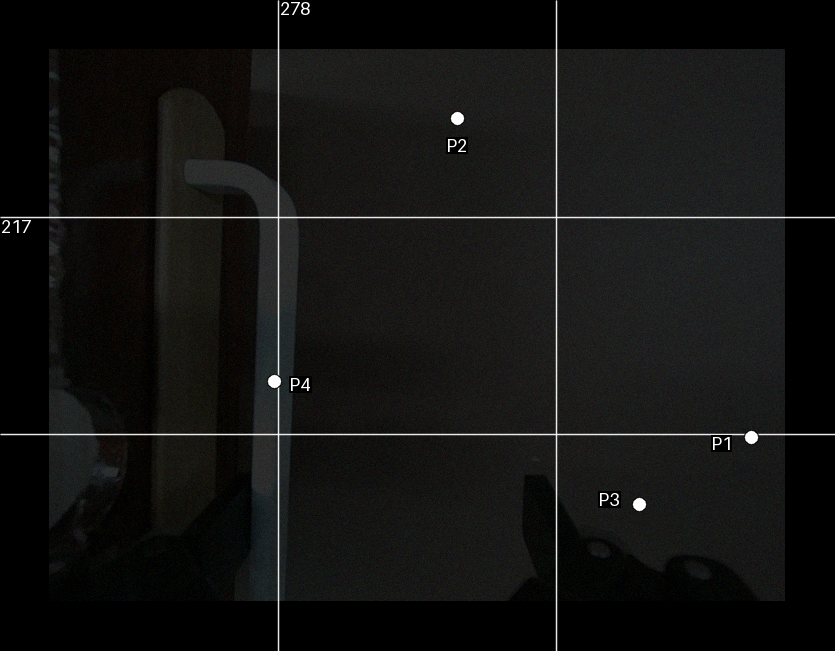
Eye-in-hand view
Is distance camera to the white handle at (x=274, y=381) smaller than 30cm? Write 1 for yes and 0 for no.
1
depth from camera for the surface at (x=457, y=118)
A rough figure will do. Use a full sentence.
Looking through the camera, the surface at (x=457, y=118) is about 26cm away.
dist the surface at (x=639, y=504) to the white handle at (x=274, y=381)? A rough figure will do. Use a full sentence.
The 3D distance between the surface at (x=639, y=504) and the white handle at (x=274, y=381) comes to 23cm.
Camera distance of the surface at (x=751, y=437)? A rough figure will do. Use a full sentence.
In this image, the depth of the surface at (x=751, y=437) is roughly 25cm.
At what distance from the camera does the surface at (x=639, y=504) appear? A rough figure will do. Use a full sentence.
The surface at (x=639, y=504) lies at roughly 26cm from the camera.
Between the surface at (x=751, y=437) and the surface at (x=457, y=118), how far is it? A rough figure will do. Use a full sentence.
The segment joining the surface at (x=457, y=118) and the surface at (x=751, y=437) has a length of 25cm.
